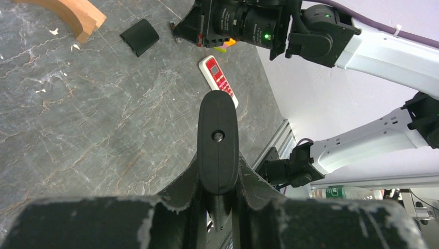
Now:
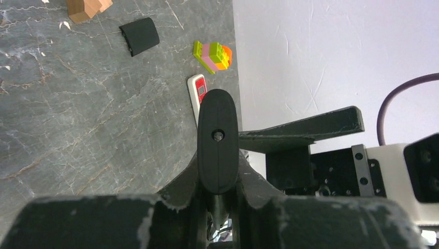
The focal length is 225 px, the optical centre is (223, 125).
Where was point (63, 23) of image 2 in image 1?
[73, 46]
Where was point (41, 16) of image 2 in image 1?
[56, 46]
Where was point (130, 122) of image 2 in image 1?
[152, 112]
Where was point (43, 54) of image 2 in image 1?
[65, 74]
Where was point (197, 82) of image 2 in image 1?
[208, 64]
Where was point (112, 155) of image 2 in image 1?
[142, 142]
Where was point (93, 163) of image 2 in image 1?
[128, 151]
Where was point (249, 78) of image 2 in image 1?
hidden
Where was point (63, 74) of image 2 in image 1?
[85, 85]
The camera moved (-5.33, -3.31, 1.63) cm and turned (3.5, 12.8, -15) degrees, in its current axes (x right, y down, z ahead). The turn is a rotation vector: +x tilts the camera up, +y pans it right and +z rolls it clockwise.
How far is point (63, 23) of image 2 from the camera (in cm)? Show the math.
In image 1: (73, 46)
Lens distortion: small
Without the rotation = (73, 46) rotated by (-3.5, -12.8, 15) degrees = (23, -1)
Shift in x = 23 - 63 = -40 px
Pixels from centre = 23 - 223 = -200 px
Depth = (focal length * move right - pixels from centre * move ahead) / shift = (225 * (-5.33) - (-200) * 1.63) / (-40) = (-1199.25 - (-326)) / (-40) = -873.25 / (-40) = 21.8 cm
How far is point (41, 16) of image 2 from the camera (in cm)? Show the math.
In image 1: (56, 46)
Lens distortion: small
Without the rotation = (56, 46) rotated by (-3.5, -12.8, 15) degrees = (1, -8)
Shift in x = 1 - 41 = -40 px
Pixels from centre = 1 - 223 = -222 px
Depth = (focal length * move right - pixels from centre * move ahead) / shift = (225 * (-5.33) - (-222) * 1.63) / (-40) = (-1199.25 - (-361.86)) / (-40) = -837.39 / (-40) = 20.9 cm
